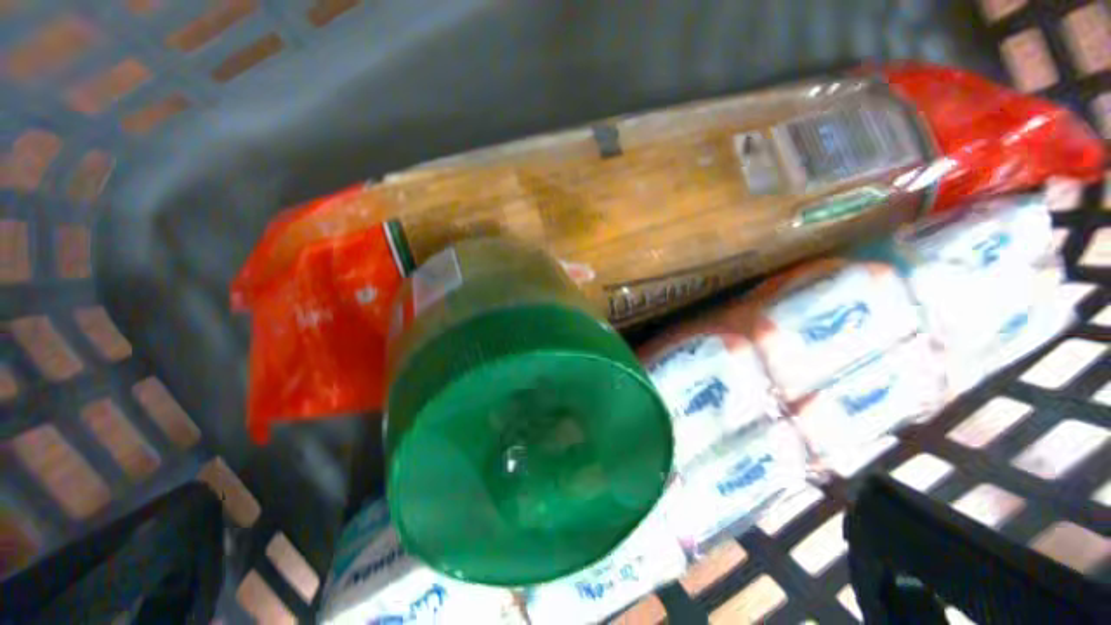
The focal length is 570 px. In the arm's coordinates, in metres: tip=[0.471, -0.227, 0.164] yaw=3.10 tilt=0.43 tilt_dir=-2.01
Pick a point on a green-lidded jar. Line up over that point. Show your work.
Green-lidded jar: at (519, 433)
Where the gripper would land: (543, 492)
Offset right in the image: about -0.004 m
Offset up in the image: about 0.011 m
Image right, in the arm's axes = (cos(yaw), sin(yaw)) = (cos(3.10), sin(3.10)) = (-0.999, 0.042)
Image up, in the arm's axes = (-sin(yaw), cos(yaw)) = (-0.042, -0.999)
Move = offset right * image right + offset up * image up = -0.004 * (-0.999, 0.042) + 0.011 * (-0.042, -0.999) = (0.004, -0.011) m
New position = tip + move = (0.471, -0.227) + (0.004, -0.011) = (0.475, -0.238) m
Length of the move = sqrt(0.004^2 + (-0.011)^2) = 0.012 m
Lined up already (within 0.02 m)? 0.012 < 0.02, so yes
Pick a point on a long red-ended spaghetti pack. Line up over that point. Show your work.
Long red-ended spaghetti pack: at (660, 174)
Where the gripper would land: (543, 492)
Offset right in the image: about 0.052 m
Offset up in the image: about 0.075 m
Image right, in the arm's axes = (cos(yaw), sin(yaw)) = (cos(3.10), sin(3.10)) = (-0.999, 0.042)
Image up, in the arm's axes = (-sin(yaw), cos(yaw)) = (-0.042, -0.999)
Move = offset right * image right + offset up * image up = 0.052 * (-0.999, 0.042) + 0.075 * (-0.042, -0.999) = (-0.055, -0.073) m
New position = tip + move = (0.471, -0.227) + (-0.055, -0.073) = (0.416, -0.300) m
Length of the move = sqrt((-0.055)^2 + (-0.073)^2) = 0.091 m
Lined up already (within 0.02 m)? 0.091 >= 0.02, so no
